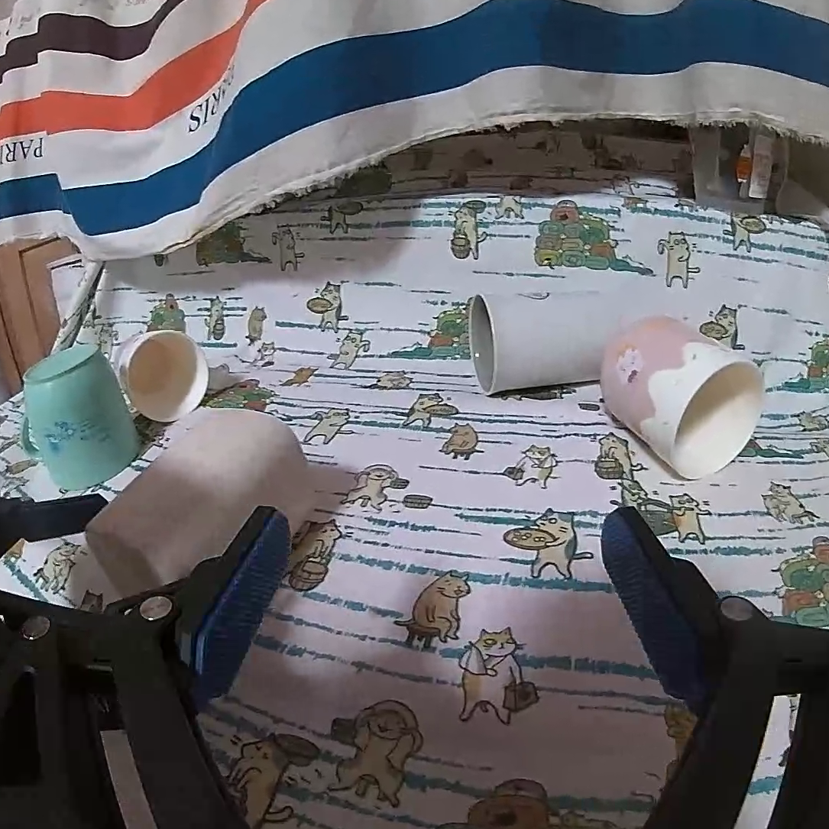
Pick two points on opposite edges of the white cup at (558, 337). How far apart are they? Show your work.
Actual size ≈ 7.2 cm
Edge pixels: (556, 292), (560, 383)
Size in pixels = sqrt((560 - 556)^2 + (383 - 292)^2) = 91 px
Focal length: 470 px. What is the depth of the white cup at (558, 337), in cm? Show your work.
Distance = focal length * actual size / size in pixels = 470 * 7.2 / 91 = 37.2 cm
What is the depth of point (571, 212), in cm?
39.5
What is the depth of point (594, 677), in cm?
15.4
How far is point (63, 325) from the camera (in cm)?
49.9
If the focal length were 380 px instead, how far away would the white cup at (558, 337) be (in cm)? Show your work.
Distance = focal length * actual size / size in pixels = 380 * 7.2 / 91 = 30.1 cm
